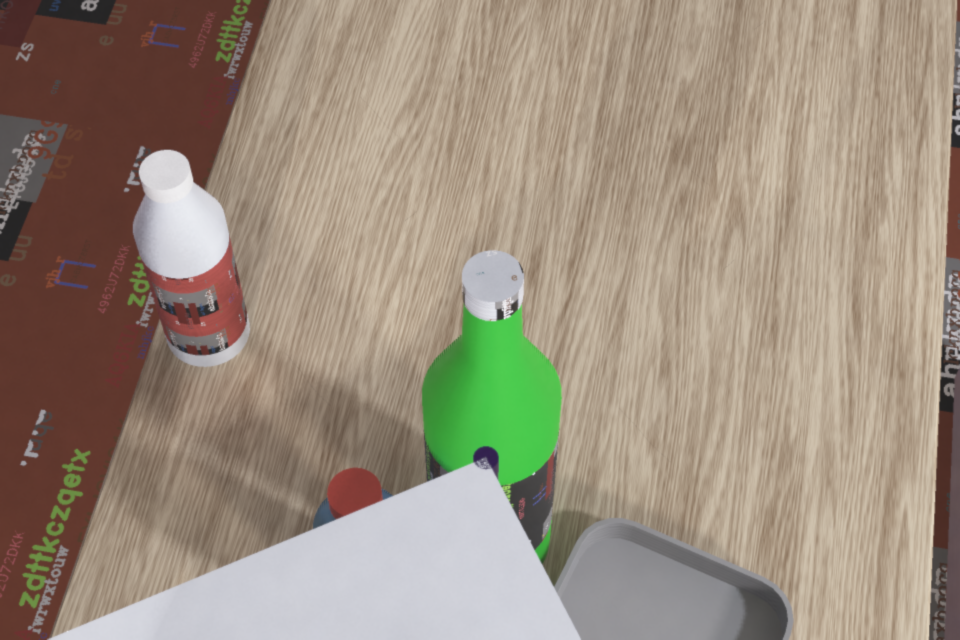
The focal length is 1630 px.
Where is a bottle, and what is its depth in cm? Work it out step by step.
Position in the image: (189, 263)
Edges: (144, 268), (231, 247)
Apparent size = √((231 - 144)² + (268 - 247)²) = 89 px
Actual size ≈ 5.6 cm
Depth = focal length · actual size / apparent size = 1630 · 5.6 / 89 = 102.6 cm
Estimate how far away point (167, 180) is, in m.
0.965
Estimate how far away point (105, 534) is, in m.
1.042
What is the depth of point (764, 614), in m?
1.009
